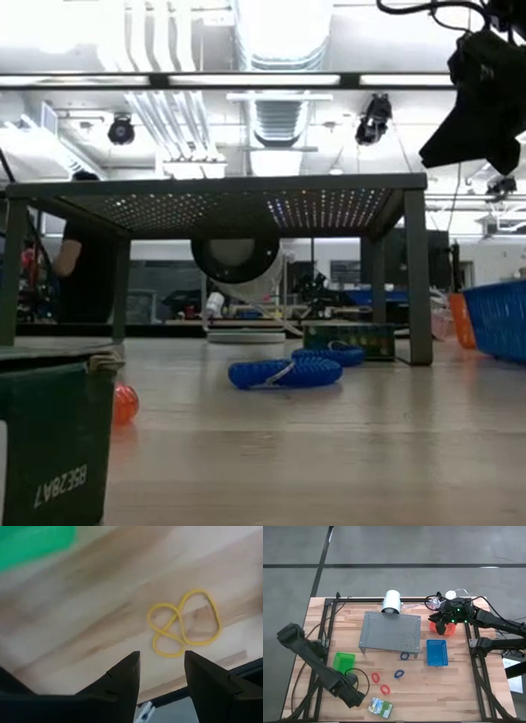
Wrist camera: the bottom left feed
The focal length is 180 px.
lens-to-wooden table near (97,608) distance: 16 cm
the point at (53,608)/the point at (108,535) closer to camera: The point at (108,535)
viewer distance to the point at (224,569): 14 cm
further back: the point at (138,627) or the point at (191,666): The point at (138,627)
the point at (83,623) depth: 17 cm
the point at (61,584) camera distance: 15 cm
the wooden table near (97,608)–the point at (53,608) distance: 4 cm
